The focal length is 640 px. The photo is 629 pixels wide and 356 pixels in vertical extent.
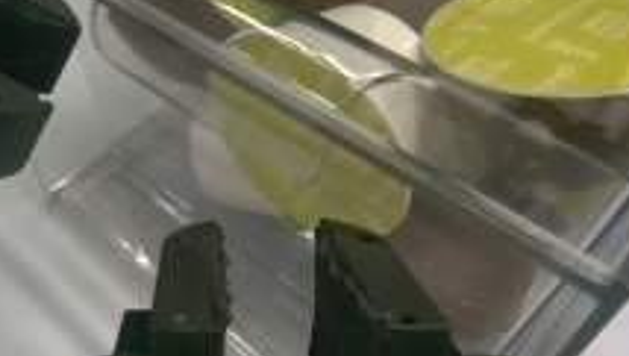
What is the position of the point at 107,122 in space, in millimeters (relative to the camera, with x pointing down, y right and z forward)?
(-22, -80, 241)

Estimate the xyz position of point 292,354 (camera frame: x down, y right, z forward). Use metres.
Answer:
(0.052, -0.007, 0.185)

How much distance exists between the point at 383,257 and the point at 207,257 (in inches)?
0.93

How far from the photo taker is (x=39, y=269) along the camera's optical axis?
0.198 m

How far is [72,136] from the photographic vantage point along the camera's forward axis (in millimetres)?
236

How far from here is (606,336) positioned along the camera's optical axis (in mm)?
197

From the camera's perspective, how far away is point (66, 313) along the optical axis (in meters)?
0.189

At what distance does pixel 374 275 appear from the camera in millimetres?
82

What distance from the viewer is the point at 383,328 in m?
0.071

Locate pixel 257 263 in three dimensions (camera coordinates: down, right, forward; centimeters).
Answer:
(2.7, -1.8, 20.1)

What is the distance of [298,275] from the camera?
0.202 meters

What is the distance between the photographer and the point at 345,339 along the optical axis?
8.0 cm

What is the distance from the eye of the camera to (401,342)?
70 millimetres
